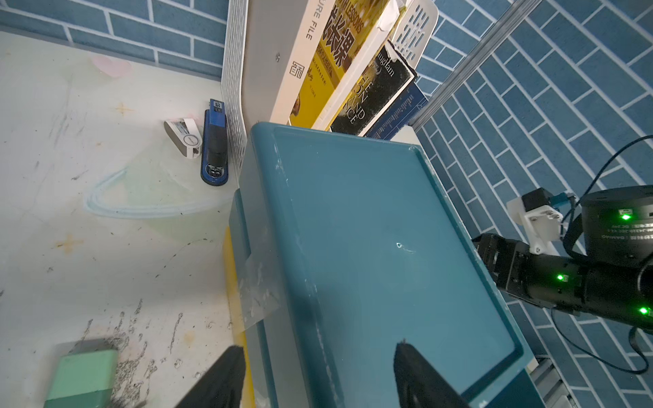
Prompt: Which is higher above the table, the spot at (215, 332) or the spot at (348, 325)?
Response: the spot at (348, 325)

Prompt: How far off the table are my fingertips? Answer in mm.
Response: roughly 250 millimetres

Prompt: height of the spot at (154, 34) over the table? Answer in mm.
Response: roughly 34 millimetres

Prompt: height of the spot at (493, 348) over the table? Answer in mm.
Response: roughly 230 millimetres

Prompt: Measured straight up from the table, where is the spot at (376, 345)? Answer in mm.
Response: roughly 232 millimetres

